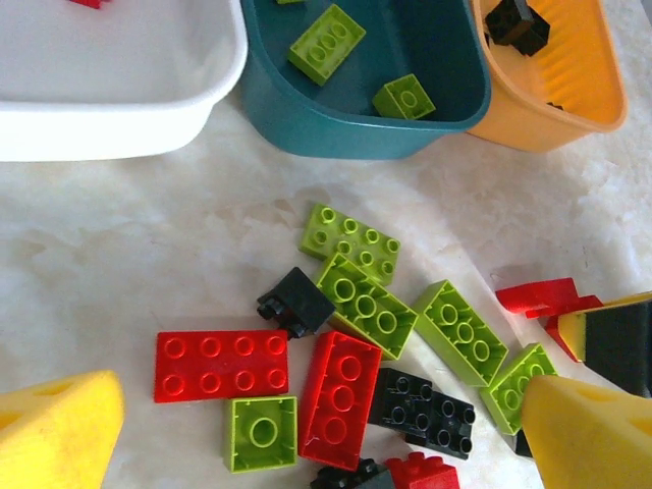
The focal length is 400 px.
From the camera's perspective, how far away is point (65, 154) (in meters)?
0.192

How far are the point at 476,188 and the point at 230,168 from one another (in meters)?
0.199

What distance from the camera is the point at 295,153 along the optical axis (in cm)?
25.4

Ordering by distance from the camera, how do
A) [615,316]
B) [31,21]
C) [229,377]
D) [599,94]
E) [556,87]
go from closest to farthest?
[229,377], [31,21], [615,316], [599,94], [556,87]

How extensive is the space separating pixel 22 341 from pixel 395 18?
34.1 cm

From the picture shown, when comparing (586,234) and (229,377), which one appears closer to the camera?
(229,377)

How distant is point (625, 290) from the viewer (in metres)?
0.368

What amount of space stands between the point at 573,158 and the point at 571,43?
0.357 ft

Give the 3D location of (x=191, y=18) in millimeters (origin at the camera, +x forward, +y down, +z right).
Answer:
(246, -142, -80)

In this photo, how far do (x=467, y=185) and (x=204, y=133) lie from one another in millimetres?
206

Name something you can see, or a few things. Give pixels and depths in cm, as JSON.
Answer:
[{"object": "red lego", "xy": [341, 385], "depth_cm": 21.1}]

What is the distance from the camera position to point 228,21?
0.199 meters

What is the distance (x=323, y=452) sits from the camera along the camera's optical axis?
200 millimetres

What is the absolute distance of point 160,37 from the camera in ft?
0.807

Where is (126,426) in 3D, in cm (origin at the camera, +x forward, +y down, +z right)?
(18.5, 8.3, -9.0)

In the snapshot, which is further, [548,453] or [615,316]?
[615,316]

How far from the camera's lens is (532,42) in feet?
1.269

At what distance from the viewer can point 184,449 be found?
7.56 inches
